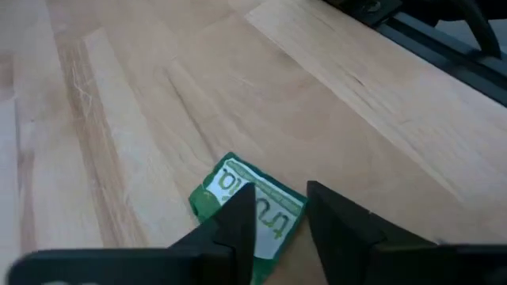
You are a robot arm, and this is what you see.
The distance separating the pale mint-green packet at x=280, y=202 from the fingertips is 16 mm.
